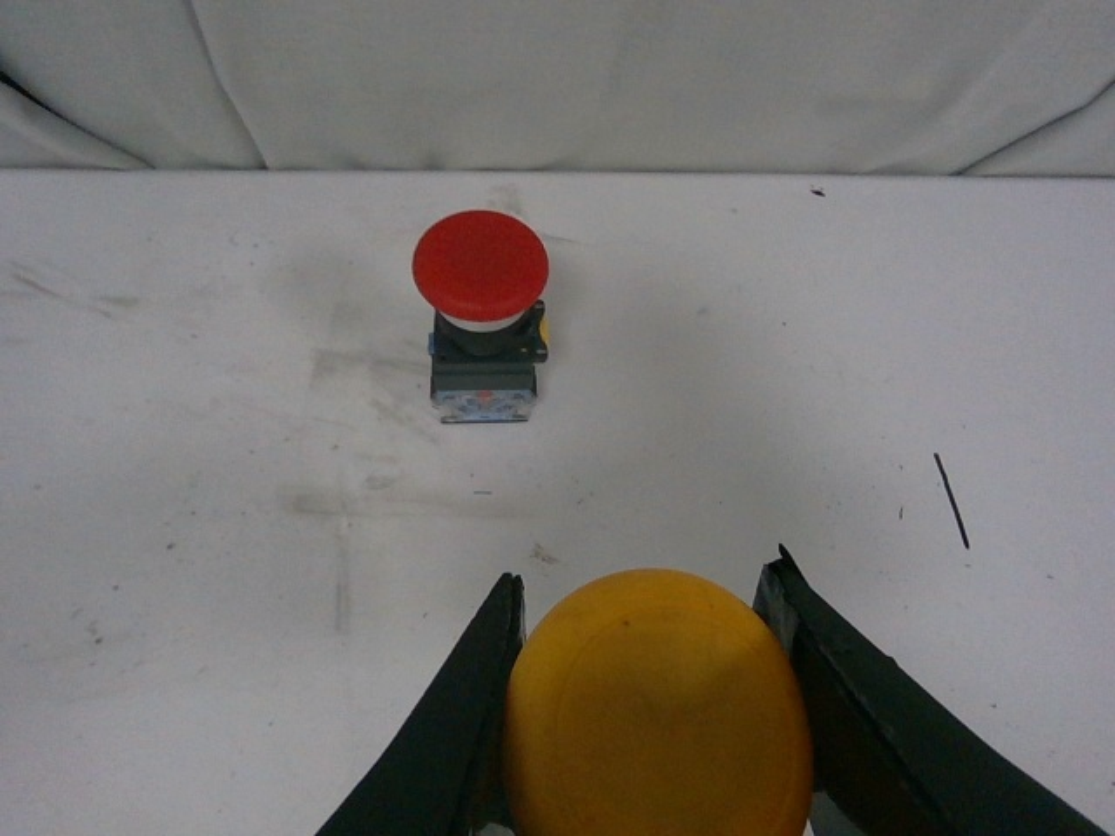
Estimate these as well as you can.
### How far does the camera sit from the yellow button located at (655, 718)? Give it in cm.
7.7 cm

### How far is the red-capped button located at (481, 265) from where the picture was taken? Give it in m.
0.195 m

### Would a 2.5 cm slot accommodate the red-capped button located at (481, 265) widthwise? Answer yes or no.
no

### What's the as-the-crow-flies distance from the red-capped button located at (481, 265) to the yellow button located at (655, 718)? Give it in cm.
14.5 cm

